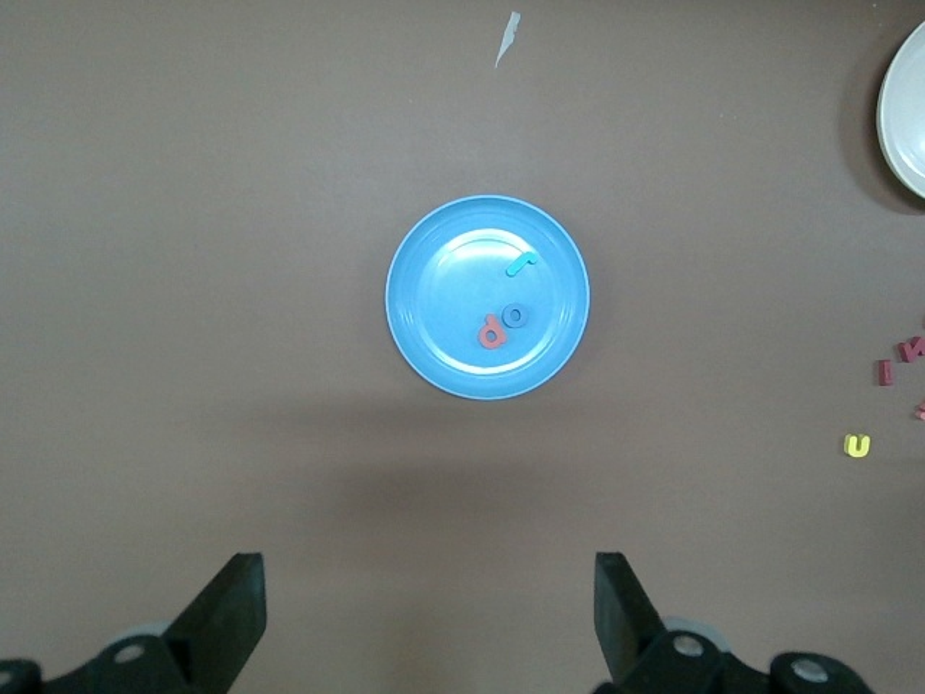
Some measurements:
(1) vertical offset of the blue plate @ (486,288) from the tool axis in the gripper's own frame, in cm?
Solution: up by 9.2 cm
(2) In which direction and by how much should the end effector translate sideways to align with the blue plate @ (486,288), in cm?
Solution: right by 2.9 cm
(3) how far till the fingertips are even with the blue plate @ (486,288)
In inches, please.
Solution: approx. 16.0 in
